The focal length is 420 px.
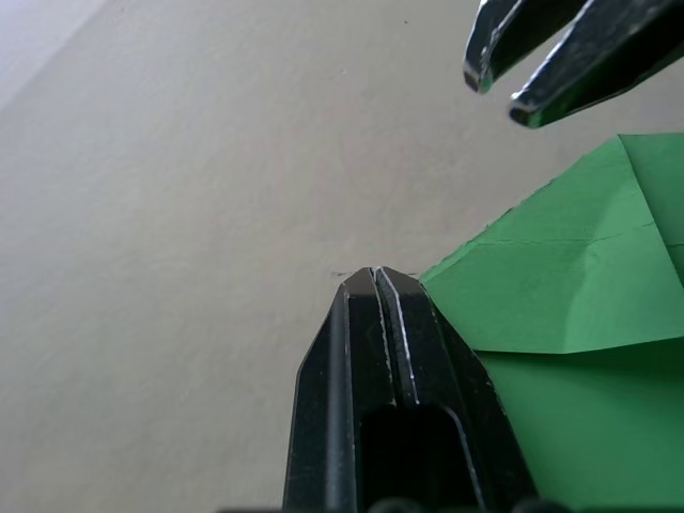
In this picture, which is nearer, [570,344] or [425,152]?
[570,344]

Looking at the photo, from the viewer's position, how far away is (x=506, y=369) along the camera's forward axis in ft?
0.285

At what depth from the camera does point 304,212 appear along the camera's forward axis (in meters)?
0.117

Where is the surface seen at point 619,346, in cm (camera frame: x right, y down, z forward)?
(5.7, 1.9, 8.5)

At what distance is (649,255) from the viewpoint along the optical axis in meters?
0.094

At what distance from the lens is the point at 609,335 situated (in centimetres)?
8.7

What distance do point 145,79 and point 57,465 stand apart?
0.386 feet

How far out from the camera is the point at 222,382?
0.094 metres

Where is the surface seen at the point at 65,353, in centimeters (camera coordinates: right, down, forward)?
(-6.6, 2.3, 10.0)

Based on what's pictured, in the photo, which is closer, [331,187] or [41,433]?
[41,433]

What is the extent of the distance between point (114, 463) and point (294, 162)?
8.7 cm

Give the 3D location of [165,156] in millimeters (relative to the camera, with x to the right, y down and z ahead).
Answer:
(-54, -30, 128)

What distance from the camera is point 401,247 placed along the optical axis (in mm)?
108

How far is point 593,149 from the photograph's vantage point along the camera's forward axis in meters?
0.120

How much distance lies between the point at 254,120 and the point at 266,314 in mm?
66

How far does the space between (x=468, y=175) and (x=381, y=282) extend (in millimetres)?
47

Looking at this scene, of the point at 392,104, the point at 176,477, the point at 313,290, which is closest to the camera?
the point at 176,477

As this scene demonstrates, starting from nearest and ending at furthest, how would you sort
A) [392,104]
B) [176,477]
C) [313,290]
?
1. [176,477]
2. [313,290]
3. [392,104]

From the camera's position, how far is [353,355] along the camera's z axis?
63mm

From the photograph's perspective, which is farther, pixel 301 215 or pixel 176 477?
pixel 301 215

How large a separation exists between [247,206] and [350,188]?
0.029 metres

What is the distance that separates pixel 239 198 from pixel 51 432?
71 mm

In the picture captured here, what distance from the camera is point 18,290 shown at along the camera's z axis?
10.8 centimetres
